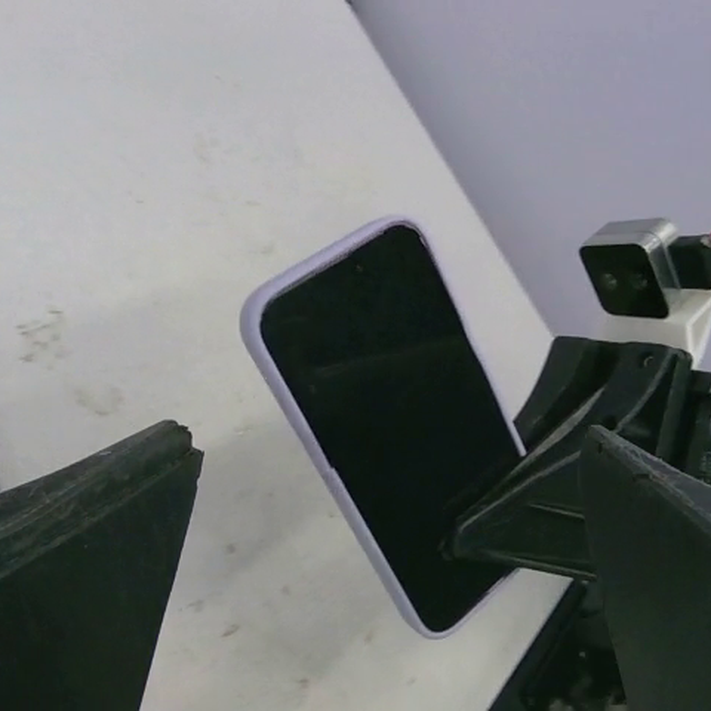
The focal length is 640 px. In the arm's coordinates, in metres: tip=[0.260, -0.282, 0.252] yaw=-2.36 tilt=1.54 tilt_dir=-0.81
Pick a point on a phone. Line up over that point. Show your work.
Phone: at (353, 325)
Spot straight below the gripper: (53, 631)
Gap right in the image ≈ 0.010 m
Gap up in the image ≈ 0.058 m
Image right, in the arm's axes = (cos(yaw), sin(yaw)) = (cos(-2.36), sin(-2.36)) = (-0.710, -0.704)
Image up, in the arm's axes = (-sin(yaw), cos(yaw)) = (0.704, -0.710)
Move = gap right × image right + gap up × image up = 0.010 × (-0.710, -0.704) + 0.058 × (0.704, -0.710) = (0.034, -0.048) m
New position = tip + move = (0.260, -0.282) + (0.034, -0.048) = (0.294, -0.330) m
Length of the move = √(0.034² + (-0.048)²) = 0.059 m
Lined up to begin with (within 0.02 m)? 0.059 ≥ 0.02, so no
